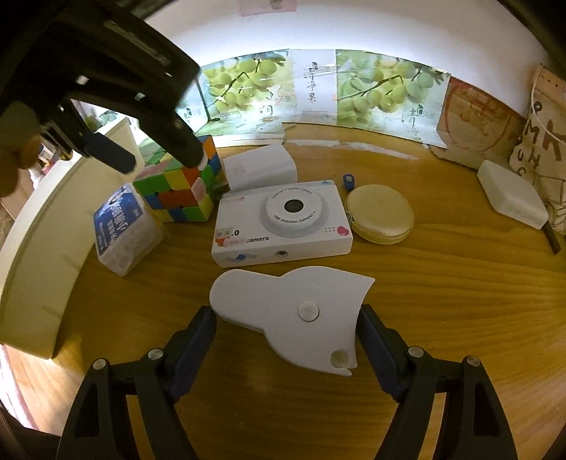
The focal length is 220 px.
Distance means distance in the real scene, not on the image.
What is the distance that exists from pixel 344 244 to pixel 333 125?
7.91 inches

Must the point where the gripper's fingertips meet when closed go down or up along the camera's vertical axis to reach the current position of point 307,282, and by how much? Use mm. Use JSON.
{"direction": "up", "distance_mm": 20}

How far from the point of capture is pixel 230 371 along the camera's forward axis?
0.357 feet

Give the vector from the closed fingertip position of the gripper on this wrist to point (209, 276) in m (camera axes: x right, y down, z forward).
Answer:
(-0.055, -0.018, 0.015)

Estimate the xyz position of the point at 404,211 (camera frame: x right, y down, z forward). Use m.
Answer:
(0.085, -0.028, 0.140)

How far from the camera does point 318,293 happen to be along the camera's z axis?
4.21 inches

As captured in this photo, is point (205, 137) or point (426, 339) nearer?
point (426, 339)

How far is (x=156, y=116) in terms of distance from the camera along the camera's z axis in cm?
7.2

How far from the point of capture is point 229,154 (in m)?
0.230

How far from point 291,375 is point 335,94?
1.050ft

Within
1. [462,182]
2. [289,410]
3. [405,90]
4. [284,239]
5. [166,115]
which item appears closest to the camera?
[166,115]

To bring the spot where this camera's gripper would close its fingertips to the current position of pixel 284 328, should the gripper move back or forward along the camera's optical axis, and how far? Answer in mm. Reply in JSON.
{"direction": "back", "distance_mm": 30}

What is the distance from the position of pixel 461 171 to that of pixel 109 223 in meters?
0.373

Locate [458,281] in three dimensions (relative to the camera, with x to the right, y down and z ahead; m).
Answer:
(0.125, 0.023, 0.121)

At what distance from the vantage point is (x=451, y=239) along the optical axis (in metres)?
0.141

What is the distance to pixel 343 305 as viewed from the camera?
10.3 centimetres

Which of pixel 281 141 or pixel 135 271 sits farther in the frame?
pixel 281 141

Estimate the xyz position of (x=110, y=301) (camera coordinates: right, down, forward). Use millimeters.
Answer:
(-152, 44, 139)

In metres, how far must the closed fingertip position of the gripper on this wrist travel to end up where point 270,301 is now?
0.027

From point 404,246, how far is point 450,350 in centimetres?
8.1

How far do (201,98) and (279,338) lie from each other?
0.359 m

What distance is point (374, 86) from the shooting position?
0.697 feet

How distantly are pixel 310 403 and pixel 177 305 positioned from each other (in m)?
0.105

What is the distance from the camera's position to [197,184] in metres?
0.149

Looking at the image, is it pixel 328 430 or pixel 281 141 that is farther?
pixel 281 141

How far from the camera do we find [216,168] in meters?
0.173

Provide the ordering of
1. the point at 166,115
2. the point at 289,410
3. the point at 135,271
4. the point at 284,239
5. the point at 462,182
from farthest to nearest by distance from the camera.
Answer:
the point at 462,182 → the point at 135,271 → the point at 284,239 → the point at 289,410 → the point at 166,115
